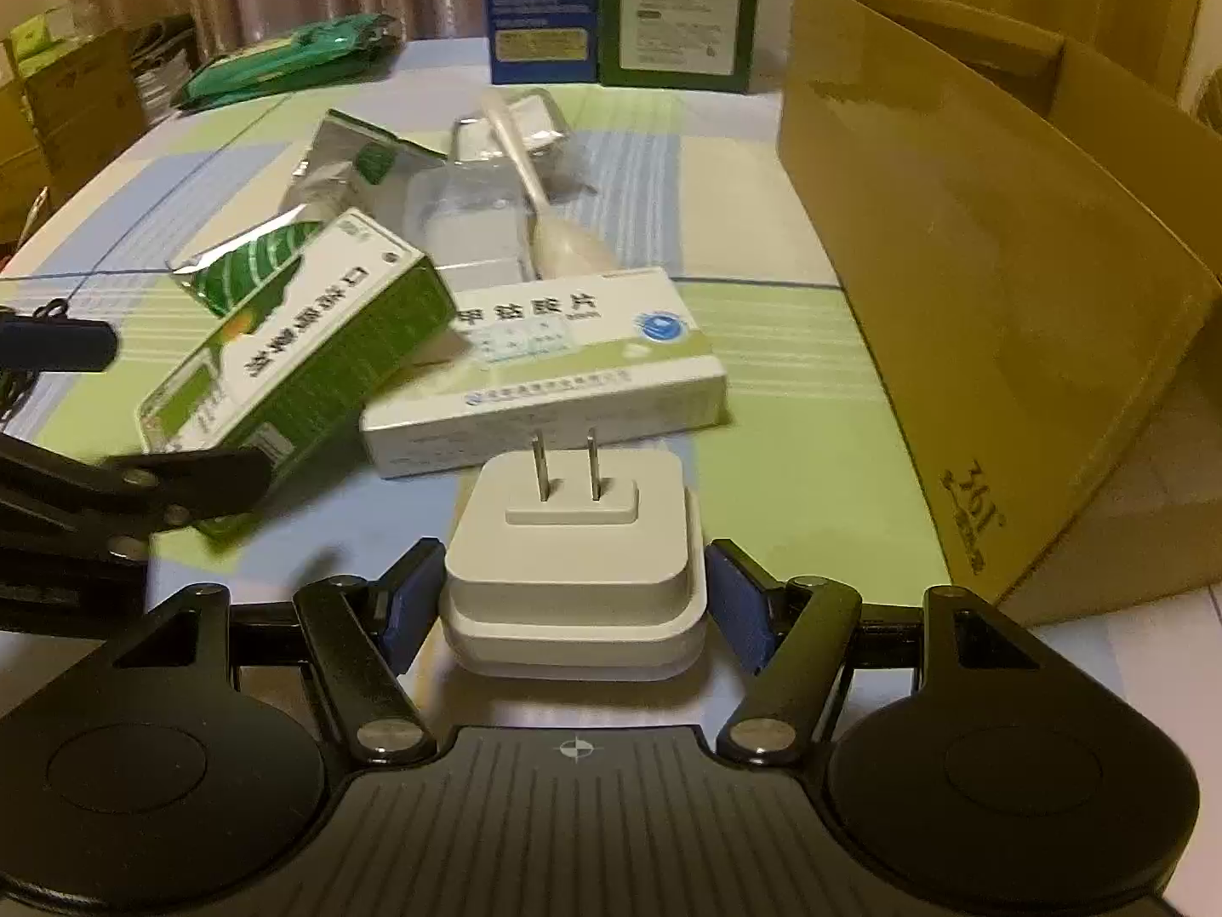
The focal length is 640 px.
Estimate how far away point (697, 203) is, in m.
0.339
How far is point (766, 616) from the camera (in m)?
0.099
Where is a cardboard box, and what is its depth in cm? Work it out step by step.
Pixel: (612, 353)
Edges: (383, 391), (707, 339)
Size in the image = √((707 - 383)² + (391 - 339)²) = 328 px
Actual size ≈ 11.2 cm
Depth = focal length · actual size / size in the image = 640 · 11.2 / 328 = 21.9 cm
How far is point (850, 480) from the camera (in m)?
0.205
